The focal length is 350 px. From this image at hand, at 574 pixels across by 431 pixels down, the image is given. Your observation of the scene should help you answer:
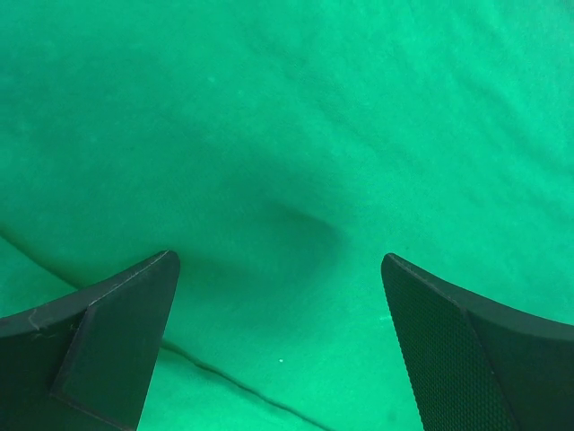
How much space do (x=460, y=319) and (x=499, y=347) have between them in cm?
1.5

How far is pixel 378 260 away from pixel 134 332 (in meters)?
0.121

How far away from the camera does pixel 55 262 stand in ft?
0.450

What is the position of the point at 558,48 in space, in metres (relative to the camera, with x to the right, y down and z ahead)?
(0.143, -0.087, 0.179)

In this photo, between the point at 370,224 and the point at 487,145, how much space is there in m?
0.076

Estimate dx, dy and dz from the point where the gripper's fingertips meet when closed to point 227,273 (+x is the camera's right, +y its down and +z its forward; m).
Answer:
(-0.022, 0.007, 0.010)

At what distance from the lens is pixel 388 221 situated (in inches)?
6.97

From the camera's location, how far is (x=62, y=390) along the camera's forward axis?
0.074 metres

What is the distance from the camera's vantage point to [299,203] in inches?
6.32

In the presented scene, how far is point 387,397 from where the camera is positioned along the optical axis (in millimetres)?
210

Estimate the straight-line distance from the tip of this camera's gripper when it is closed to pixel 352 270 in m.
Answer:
0.049

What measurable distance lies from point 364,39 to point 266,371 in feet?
0.537

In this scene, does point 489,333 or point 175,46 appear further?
point 175,46

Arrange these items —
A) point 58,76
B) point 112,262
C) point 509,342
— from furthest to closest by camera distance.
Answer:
point 112,262, point 58,76, point 509,342

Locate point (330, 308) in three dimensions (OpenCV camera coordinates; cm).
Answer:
(2.6, 4.6, 18.1)

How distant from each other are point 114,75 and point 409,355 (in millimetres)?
143

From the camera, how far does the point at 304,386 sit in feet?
0.623

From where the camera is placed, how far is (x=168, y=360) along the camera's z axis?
16.2 cm

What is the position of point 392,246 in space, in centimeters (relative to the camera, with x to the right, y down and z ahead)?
(5.8, 1.4, 18.2)

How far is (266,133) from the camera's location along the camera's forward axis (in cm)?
14.8

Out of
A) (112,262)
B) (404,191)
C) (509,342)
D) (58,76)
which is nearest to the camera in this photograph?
(509,342)

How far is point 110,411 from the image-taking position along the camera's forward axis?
0.095m

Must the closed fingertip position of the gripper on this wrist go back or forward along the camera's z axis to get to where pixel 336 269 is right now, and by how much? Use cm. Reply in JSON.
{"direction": "forward", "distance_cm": 2.6}

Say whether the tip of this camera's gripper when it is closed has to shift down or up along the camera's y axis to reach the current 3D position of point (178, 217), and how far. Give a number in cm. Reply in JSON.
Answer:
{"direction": "up", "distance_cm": 1.8}

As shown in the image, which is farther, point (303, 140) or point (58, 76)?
point (303, 140)

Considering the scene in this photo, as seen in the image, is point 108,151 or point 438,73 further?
point 438,73

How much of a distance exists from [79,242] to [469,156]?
0.614 ft
